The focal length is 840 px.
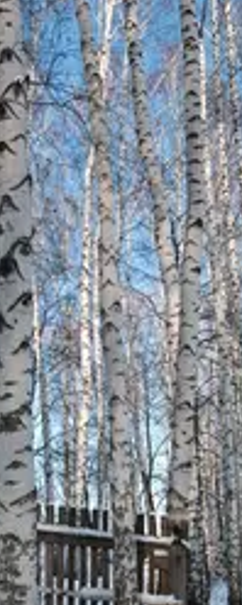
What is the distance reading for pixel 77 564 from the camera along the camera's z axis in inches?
336

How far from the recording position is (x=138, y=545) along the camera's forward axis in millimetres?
8379

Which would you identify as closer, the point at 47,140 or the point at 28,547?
the point at 28,547

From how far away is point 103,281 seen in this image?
8.51 meters

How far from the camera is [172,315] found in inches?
478

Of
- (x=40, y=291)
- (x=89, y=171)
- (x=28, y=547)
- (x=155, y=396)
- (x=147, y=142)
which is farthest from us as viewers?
(x=155, y=396)

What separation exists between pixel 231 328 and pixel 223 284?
2.67 feet

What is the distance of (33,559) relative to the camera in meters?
5.64

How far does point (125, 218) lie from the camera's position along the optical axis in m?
20.5

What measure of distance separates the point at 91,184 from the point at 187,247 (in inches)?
343

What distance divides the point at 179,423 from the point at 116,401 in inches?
57.4

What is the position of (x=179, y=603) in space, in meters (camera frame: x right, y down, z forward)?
(0.56, 2.91, 7.99)

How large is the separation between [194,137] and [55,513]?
4.39m

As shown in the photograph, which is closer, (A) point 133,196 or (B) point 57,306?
(A) point 133,196

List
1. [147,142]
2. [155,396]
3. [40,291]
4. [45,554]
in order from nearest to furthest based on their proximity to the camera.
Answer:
[45,554]
[147,142]
[40,291]
[155,396]

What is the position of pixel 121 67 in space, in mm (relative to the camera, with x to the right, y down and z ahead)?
(20, -5037, 18407)

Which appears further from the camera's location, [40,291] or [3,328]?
[40,291]

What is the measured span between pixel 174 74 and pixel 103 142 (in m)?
11.1

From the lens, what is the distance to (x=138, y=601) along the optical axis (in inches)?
305

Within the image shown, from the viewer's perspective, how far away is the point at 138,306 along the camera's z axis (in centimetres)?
2712

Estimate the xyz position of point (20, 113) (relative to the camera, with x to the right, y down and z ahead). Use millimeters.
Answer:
(-709, -1351, 6198)

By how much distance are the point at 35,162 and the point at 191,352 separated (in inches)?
463

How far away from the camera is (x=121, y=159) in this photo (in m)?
18.7
